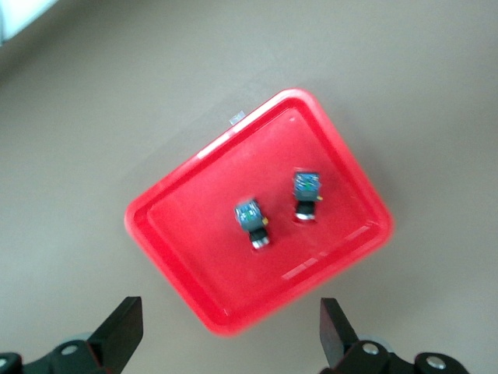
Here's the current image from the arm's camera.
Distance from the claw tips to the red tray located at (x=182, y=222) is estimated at 31.7 centimeters.
